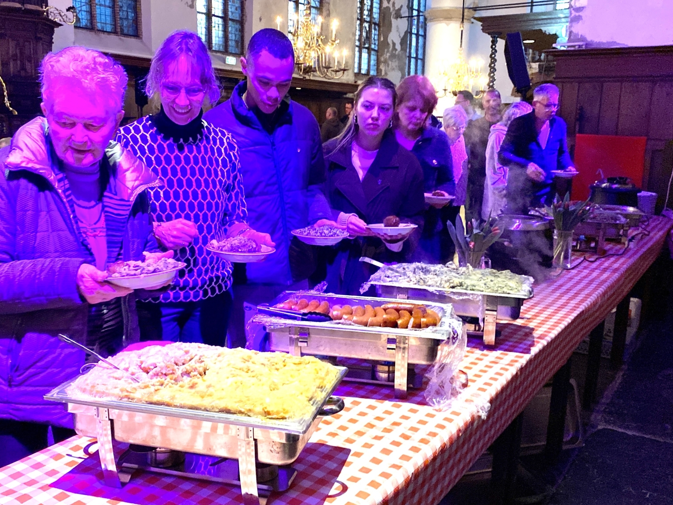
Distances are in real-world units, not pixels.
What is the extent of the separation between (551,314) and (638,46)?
5107mm

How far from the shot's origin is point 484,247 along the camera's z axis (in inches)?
103

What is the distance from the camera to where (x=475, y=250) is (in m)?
2.61

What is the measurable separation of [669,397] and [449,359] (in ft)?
9.29

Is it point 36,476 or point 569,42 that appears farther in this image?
point 569,42

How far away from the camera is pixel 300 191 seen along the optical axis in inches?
100

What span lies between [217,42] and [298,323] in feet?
37.0

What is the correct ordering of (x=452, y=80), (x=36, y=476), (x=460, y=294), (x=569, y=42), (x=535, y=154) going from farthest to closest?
(x=452, y=80) → (x=569, y=42) → (x=535, y=154) → (x=460, y=294) → (x=36, y=476)

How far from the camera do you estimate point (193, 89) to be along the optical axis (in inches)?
76.9

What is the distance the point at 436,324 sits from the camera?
1731 millimetres

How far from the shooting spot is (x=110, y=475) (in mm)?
1192

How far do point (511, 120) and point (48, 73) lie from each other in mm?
4445

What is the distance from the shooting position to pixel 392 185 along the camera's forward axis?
281 cm

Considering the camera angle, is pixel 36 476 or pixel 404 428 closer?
pixel 36 476

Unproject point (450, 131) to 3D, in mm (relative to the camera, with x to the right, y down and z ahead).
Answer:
(1026, -1082, 5483)

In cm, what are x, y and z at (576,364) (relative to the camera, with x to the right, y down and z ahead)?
(161, 75, 411)

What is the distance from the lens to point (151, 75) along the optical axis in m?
1.97

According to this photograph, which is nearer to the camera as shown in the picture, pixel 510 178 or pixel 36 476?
pixel 36 476

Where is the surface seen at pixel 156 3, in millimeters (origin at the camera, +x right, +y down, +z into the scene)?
(-3060, -4219, 10242)

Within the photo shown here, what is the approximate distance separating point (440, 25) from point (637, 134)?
12044 mm

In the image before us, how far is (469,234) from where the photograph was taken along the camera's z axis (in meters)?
2.72

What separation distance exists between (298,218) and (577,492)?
1.79 metres

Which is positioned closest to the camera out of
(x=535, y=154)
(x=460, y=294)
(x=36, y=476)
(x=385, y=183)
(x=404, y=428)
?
(x=36, y=476)
